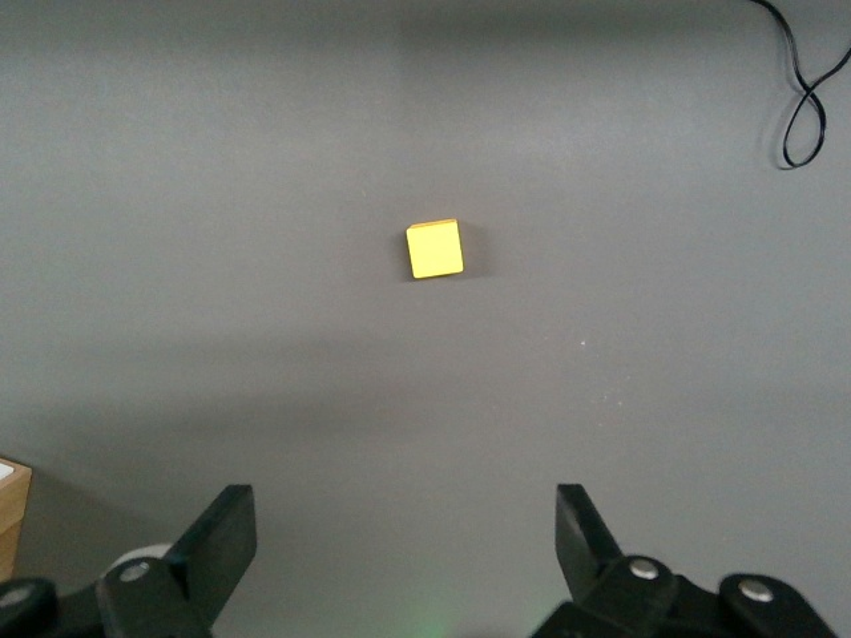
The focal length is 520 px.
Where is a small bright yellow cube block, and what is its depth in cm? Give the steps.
Pixel: (432, 239)
Edge pixels: (431, 223), (439, 275)
Size in pixels = sqrt((439 - 431)^2 + (275 - 223)^2) = 53 px
Actual size: about 5.2 cm
Distance = focal length * actual size / size in pixels = 520 * 5.2 / 53 = 51.0 cm
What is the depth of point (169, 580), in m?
0.11
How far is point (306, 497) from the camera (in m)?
0.64
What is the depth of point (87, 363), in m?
0.61
